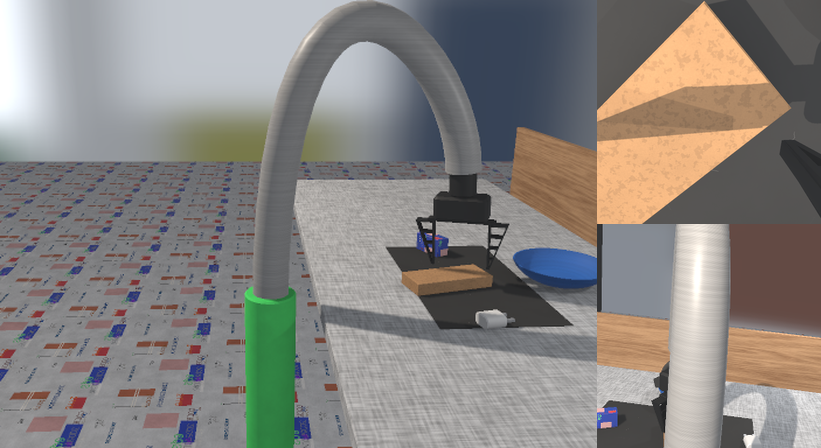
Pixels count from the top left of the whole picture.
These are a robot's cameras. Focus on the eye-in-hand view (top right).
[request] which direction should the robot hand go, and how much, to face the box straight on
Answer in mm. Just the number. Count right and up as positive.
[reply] (-7, 0)
